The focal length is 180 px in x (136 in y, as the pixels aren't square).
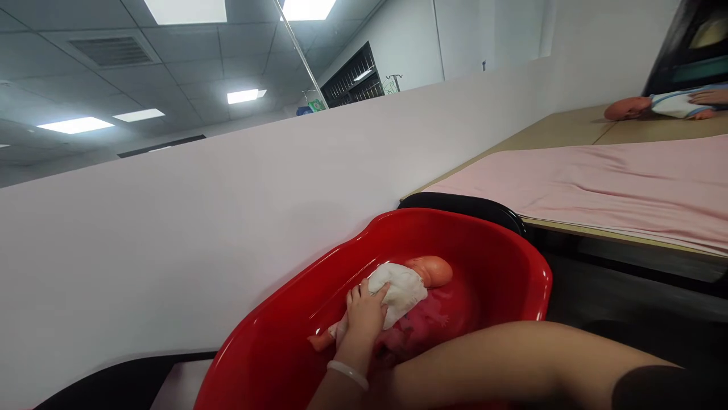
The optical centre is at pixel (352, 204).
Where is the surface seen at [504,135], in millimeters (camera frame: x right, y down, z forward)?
(870, -521, 1036)

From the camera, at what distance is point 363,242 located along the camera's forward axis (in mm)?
632

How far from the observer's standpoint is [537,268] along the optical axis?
365 mm

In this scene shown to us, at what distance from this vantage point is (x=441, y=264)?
53.8cm

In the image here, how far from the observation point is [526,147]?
44.22 inches

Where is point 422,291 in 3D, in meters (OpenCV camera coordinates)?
(0.193, 0.319, 0.501)

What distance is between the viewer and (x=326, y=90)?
324.3 cm

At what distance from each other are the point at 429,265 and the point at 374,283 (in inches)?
6.94

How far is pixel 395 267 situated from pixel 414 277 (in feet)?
0.203

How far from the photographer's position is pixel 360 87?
2694mm

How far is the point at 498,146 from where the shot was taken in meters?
1.048

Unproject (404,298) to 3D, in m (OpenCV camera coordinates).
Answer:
(0.138, 0.331, 0.480)

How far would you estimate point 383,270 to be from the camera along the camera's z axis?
0.507m

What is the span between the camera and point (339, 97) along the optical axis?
320.0 cm
